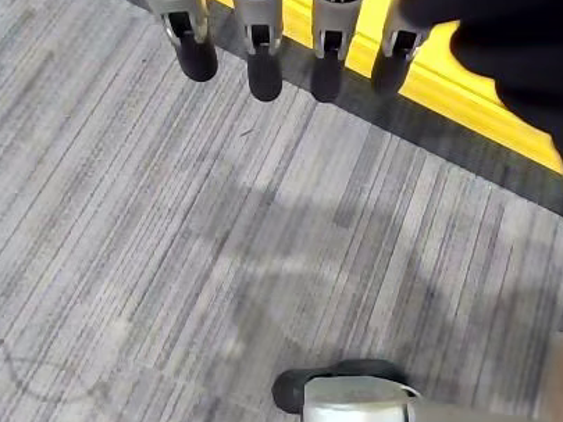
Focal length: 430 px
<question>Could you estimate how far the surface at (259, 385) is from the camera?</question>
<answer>About 0.597 m.</answer>
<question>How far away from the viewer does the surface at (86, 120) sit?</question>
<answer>About 0.634 m.</answer>
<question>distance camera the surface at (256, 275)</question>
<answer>About 0.623 m.</answer>
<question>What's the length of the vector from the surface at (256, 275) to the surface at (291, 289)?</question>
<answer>About 0.054 m.</answer>
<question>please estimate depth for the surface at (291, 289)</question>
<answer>About 0.626 m.</answer>
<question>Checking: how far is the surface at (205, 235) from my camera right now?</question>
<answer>About 0.625 m.</answer>
